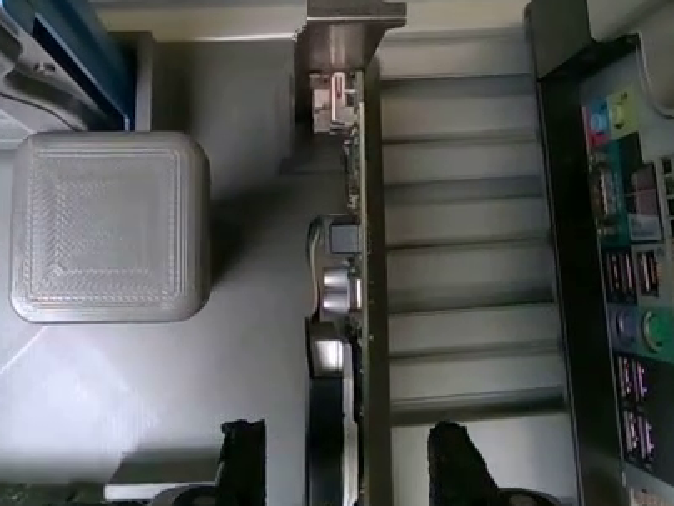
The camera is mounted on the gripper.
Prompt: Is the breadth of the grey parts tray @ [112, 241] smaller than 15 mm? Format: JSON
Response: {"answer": false}

